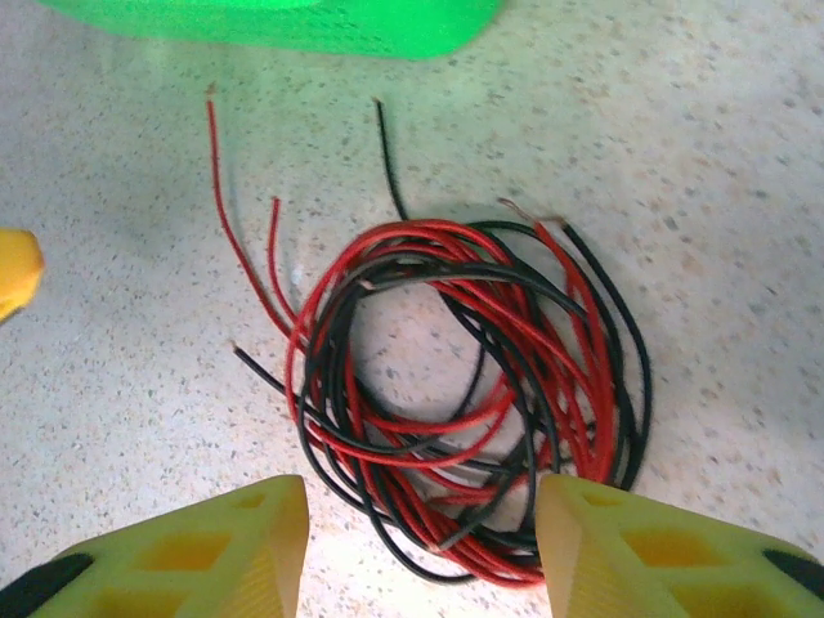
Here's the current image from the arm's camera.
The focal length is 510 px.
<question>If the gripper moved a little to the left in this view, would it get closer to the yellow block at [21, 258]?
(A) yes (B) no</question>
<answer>(A)</answer>
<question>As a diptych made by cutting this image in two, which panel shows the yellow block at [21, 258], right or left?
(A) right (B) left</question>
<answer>(B)</answer>
